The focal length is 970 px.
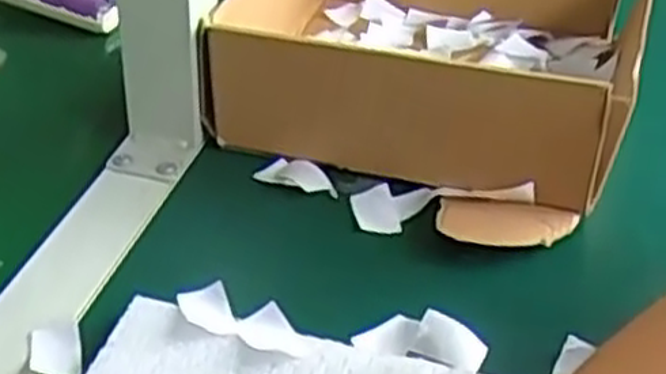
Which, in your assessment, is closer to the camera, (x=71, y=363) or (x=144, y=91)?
(x=71, y=363)

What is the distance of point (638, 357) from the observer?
12.67 inches

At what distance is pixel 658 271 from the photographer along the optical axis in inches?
17.85

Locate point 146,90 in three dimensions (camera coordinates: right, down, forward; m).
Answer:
(-0.099, -0.051, 0.506)

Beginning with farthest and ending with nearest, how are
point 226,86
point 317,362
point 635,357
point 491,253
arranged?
point 226,86 → point 491,253 → point 317,362 → point 635,357

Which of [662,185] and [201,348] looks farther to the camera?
[662,185]

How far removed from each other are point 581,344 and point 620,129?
10.7 centimetres

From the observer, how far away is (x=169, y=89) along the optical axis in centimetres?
50.2

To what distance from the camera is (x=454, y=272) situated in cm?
44.8

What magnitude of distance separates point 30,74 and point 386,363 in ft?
1.337

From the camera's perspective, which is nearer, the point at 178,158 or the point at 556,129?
the point at 556,129

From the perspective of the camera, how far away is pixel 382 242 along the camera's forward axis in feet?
1.521

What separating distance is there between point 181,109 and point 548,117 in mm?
187

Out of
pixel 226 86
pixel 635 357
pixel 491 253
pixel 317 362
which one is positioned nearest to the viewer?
pixel 635 357

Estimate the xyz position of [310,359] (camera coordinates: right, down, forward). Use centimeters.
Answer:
(-0.9, 6.8, 38.2)

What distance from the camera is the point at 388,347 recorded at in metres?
0.401

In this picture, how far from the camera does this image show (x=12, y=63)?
67.5cm

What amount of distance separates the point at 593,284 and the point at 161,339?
0.197 m

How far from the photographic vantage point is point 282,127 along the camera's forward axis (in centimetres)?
50.4

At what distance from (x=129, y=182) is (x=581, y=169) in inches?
8.83

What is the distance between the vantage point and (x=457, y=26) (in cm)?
63.2

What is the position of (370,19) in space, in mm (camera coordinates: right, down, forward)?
(24, -109, 630)

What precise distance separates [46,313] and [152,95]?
143 mm
